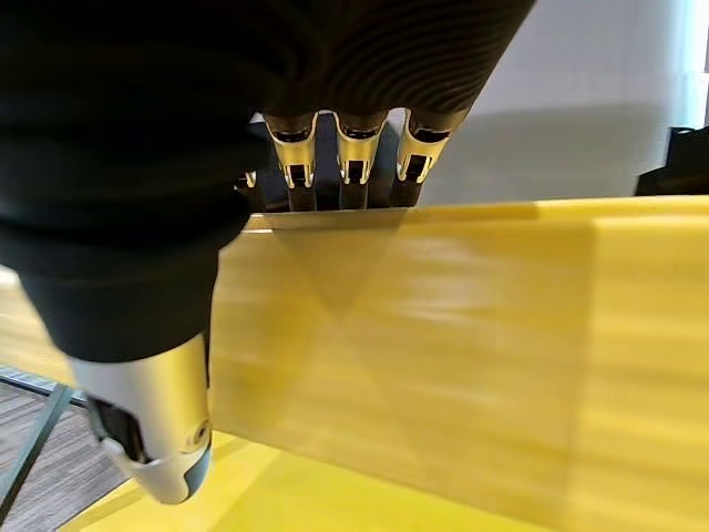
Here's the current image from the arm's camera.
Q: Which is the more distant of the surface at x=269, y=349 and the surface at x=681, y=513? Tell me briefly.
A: Farther: the surface at x=269, y=349
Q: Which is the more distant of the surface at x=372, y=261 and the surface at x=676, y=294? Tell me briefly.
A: Farther: the surface at x=372, y=261
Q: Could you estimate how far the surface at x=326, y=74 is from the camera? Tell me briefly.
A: Somewhere near 6.4 cm.
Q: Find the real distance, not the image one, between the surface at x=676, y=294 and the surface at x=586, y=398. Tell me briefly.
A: That's roughly 2.6 cm.
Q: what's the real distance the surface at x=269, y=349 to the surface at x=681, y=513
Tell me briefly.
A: I'd say 9.9 cm.
